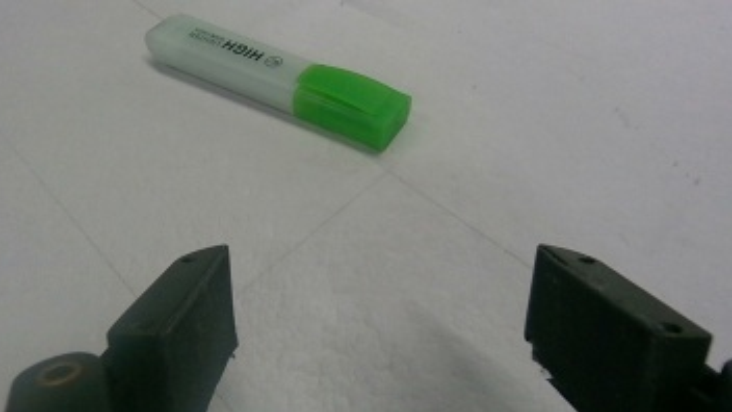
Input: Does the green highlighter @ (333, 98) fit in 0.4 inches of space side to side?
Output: no
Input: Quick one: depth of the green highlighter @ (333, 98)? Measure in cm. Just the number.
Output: 16.8
